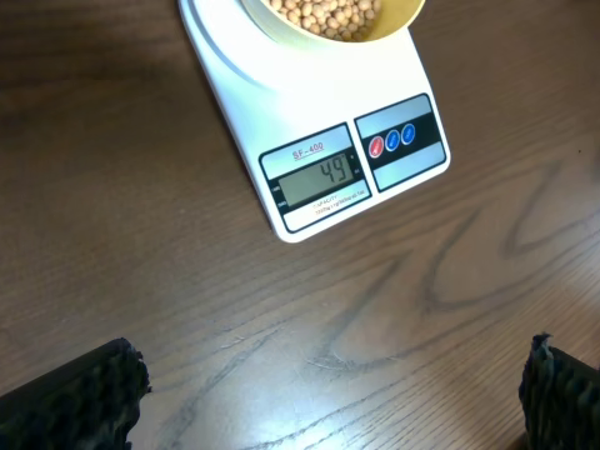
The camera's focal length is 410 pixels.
The bowl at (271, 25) is on the left or the right of the end effector? Use a full sentence. -> From the hand's current position, the bowl is to the left.
Where does the scale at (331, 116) sit relative to the end effector, in its frame, along all three axes? Round it. Use a full sentence. -> Relative to the gripper's fingertips, the scale is positioned 0 centimeters left, 2 centimeters up and 21 centimeters forward.
Under 9 centimeters from my fingertips to the display at (326, 174)? -> no
